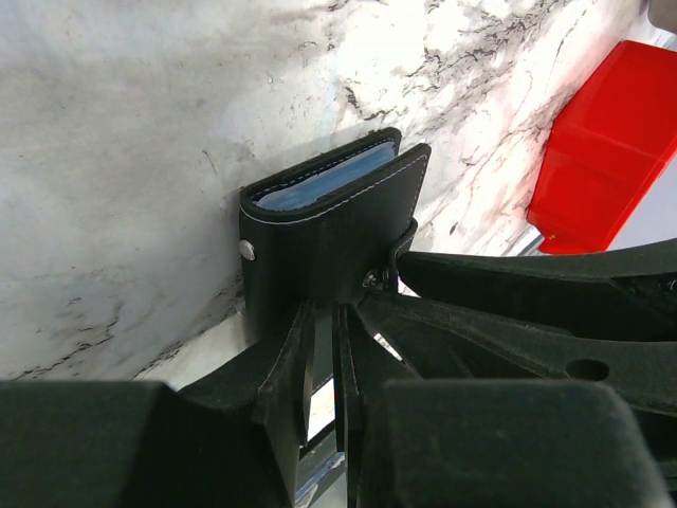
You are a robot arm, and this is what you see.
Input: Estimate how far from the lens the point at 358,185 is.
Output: Approximately 12.6 cm
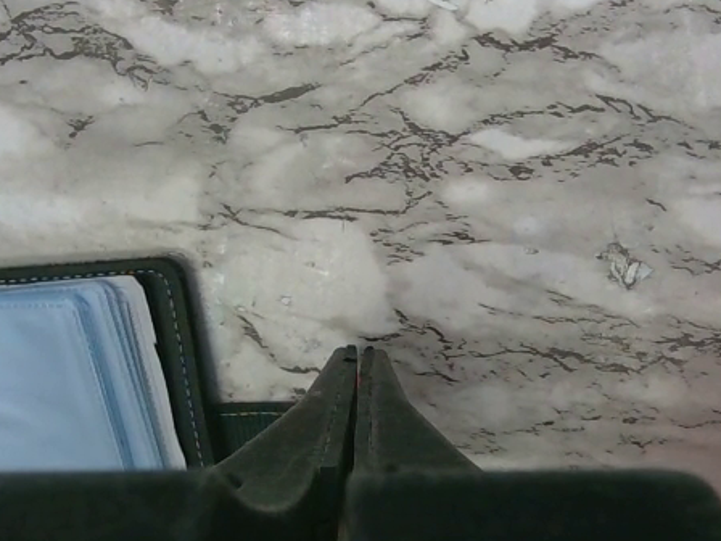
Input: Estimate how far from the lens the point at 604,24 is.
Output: Approximately 12.6 cm
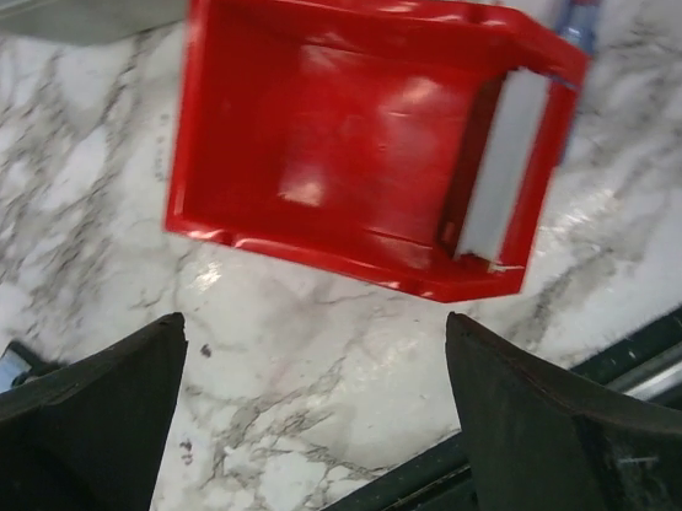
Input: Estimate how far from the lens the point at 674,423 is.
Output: Approximately 6.6 cm
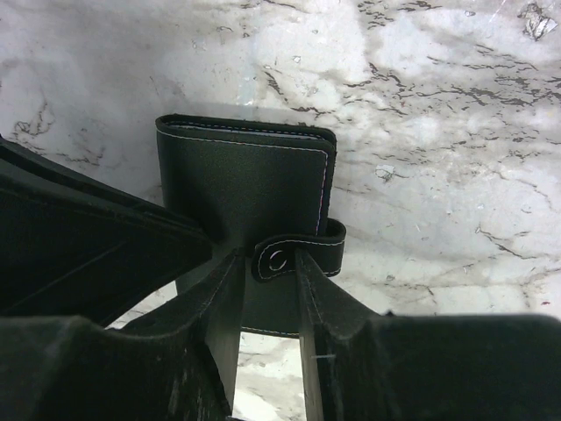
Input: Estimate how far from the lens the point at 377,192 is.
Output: Approximately 15.0 cm
